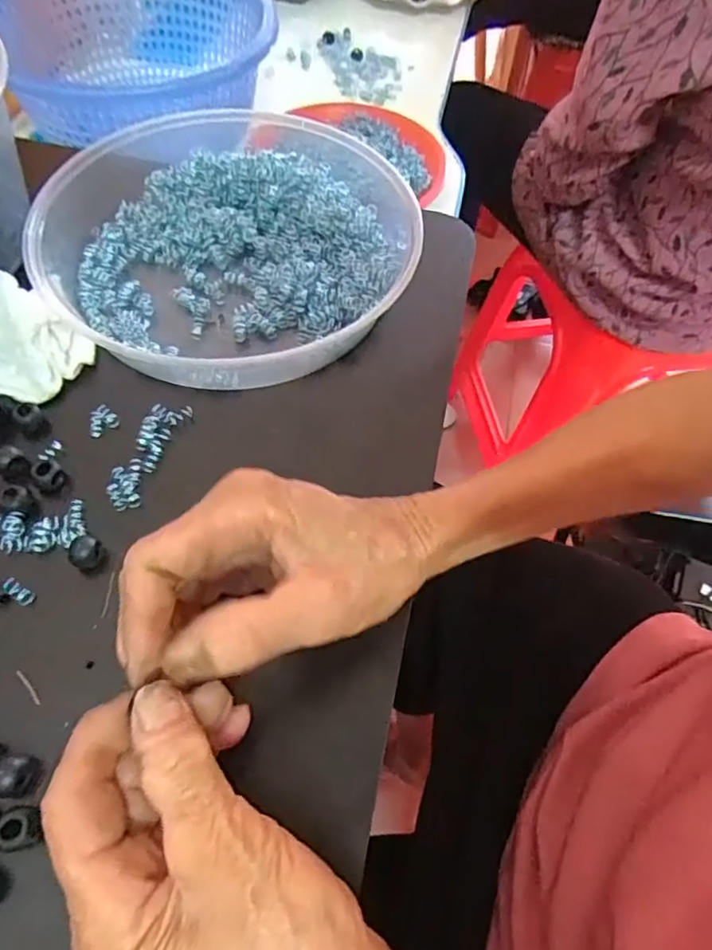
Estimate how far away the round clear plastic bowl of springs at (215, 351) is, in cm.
38.0
